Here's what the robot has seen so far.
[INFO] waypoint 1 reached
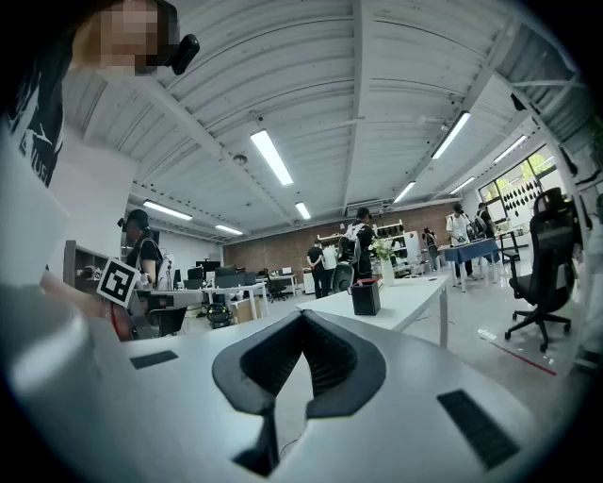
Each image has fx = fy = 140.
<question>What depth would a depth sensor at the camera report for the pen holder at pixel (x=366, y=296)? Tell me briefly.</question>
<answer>The pen holder at pixel (x=366, y=296) sits about 1.6 feet away.</answer>
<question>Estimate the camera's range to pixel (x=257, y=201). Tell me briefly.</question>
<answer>12.2 feet.</answer>
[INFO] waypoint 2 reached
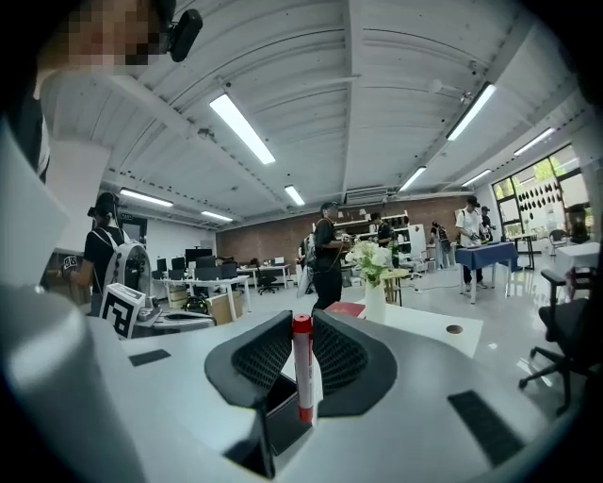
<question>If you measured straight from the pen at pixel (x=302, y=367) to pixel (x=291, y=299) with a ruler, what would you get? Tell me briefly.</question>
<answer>My estimate is 11.5 feet.</answer>
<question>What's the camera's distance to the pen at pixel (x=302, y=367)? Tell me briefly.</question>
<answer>0.3 feet from the camera.</answer>
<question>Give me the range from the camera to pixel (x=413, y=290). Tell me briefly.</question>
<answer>8.3 feet or so.</answer>
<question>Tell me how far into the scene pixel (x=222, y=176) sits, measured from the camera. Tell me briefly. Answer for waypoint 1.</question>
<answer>I'd say 8.2 feet.</answer>
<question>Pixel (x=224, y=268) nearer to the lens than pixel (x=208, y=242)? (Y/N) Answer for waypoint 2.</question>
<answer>Y</answer>
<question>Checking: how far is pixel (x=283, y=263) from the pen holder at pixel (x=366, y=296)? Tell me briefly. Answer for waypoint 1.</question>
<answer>Approximately 15.5 feet.</answer>
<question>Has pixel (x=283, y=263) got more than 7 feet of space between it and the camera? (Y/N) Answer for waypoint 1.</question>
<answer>Y</answer>
